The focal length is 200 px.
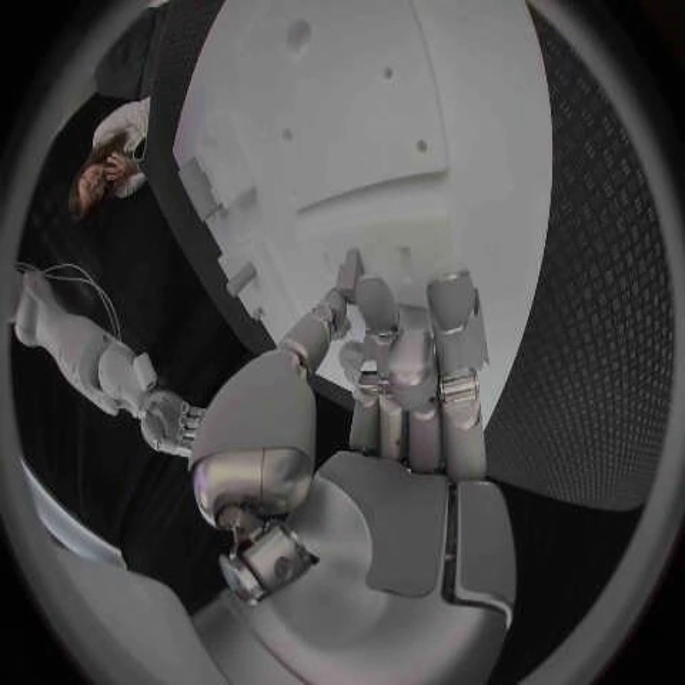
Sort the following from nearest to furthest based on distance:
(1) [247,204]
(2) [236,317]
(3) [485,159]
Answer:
1. (3) [485,159]
2. (1) [247,204]
3. (2) [236,317]

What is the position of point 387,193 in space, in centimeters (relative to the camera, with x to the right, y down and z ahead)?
(2.3, -6.7, 9.5)

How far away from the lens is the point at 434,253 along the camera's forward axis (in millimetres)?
96

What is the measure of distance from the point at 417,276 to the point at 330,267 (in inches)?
2.72

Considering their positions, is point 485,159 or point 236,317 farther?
point 236,317

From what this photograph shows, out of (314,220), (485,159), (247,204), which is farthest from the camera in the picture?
(247,204)

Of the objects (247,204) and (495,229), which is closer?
(495,229)

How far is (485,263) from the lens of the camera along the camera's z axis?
0.292 feet

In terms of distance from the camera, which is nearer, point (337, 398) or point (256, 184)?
point (256, 184)

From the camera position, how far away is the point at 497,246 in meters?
0.080

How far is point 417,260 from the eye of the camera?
10.4 centimetres

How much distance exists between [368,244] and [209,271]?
0.388 metres

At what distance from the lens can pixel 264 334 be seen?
0.380 meters

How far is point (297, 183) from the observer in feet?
0.372

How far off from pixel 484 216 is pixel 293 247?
0.147m

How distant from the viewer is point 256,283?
22.3 cm

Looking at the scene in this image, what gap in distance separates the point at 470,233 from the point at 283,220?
14.0 cm

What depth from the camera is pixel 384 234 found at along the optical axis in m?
0.105

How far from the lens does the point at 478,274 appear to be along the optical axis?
9.5 centimetres

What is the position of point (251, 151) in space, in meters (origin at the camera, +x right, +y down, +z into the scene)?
(-0.074, -0.124, 0.117)

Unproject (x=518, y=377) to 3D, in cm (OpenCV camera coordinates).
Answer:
(13.4, 2.0, 11.6)

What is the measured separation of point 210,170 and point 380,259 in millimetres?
178

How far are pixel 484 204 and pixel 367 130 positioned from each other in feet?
0.209
